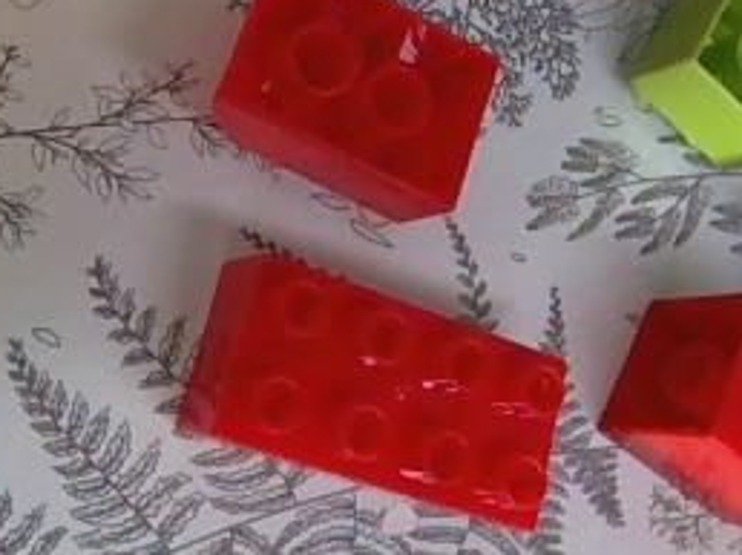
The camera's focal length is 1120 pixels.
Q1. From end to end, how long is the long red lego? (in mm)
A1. 65 mm

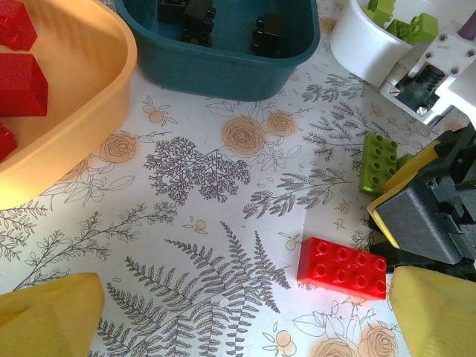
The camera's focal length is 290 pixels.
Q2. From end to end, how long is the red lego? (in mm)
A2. 66 mm

